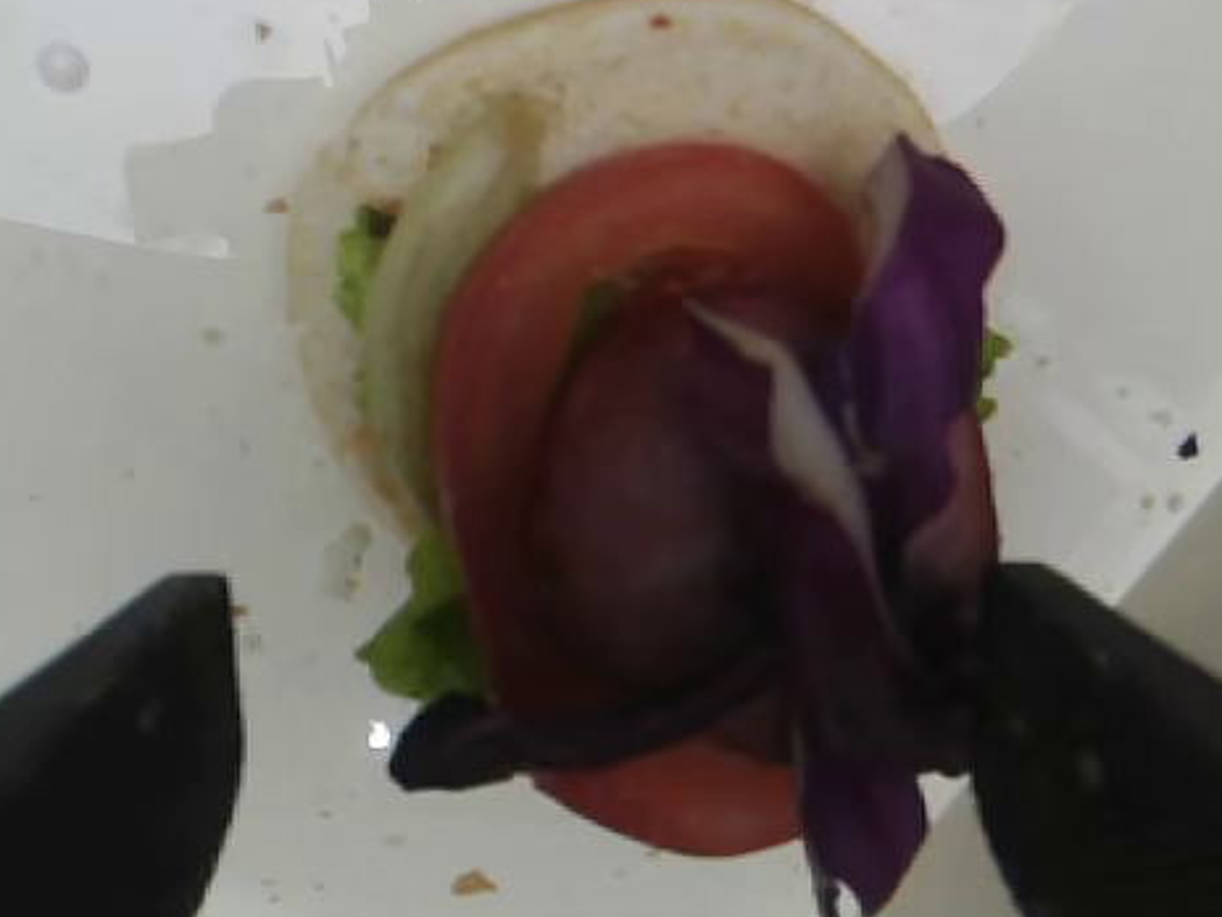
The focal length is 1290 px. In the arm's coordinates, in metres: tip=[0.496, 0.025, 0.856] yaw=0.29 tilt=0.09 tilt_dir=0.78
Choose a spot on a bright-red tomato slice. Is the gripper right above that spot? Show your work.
Bright-red tomato slice: at (599, 320)
Where the gripper would land: (594, 560)
Offset right in the image: about 0.001 m
Offset up in the image: about 0.023 m
Image right, in the arm's axes = (cos(yaw), sin(yaw)) = (cos(0.29), sin(0.29)) = (0.958, 0.286)
Image up, in the arm's axes = (-sin(yaw), cos(yaw)) = (-0.286, 0.958)
Move = offset right * image right + offset up * image up = 0.001 * (0.958, 0.286) + 0.023 * (-0.286, 0.958) = (-0.006, 0.022) m
Goal = tip + move = (0.496, 0.025) + (-0.006, 0.022) = (0.490, 0.047) m
Distance to move = sqrt((-0.006)^2 + 0.022^2) = 0.023 m
Lined up (within 0.02 m)? 0.023 >= 0.02, so no
